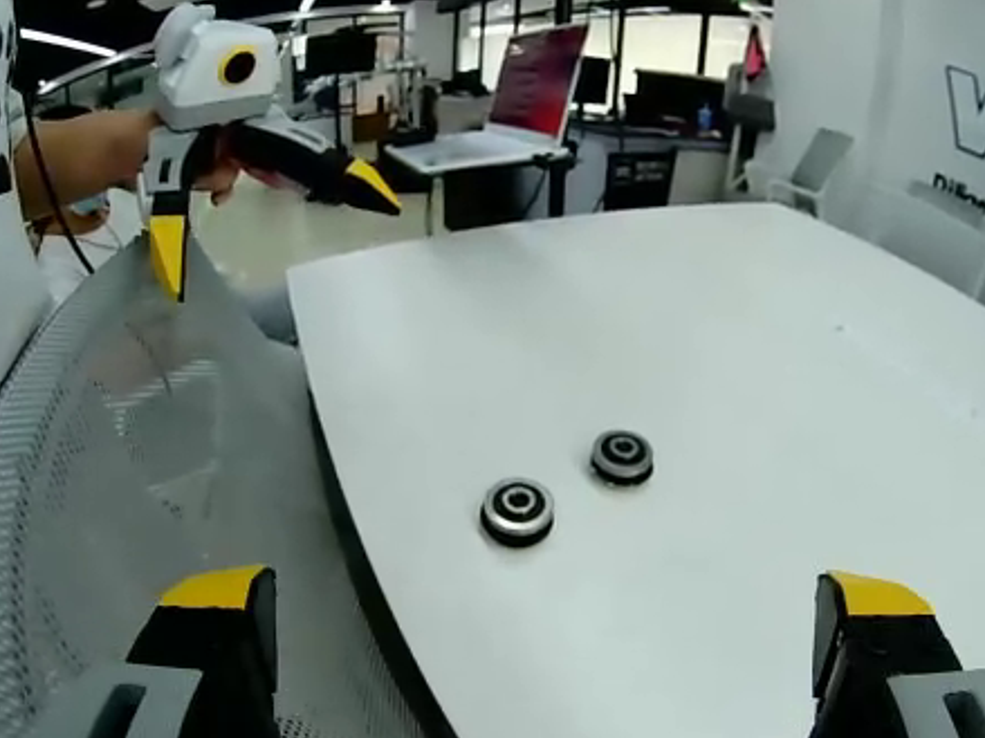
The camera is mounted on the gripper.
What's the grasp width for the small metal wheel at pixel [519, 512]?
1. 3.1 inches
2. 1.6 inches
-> 2
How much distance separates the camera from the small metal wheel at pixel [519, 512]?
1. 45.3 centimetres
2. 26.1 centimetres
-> 2
